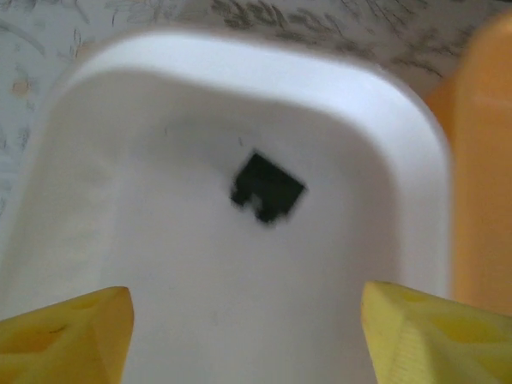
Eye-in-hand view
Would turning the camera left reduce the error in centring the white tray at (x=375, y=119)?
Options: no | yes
no
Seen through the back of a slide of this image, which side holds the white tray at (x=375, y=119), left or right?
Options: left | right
left
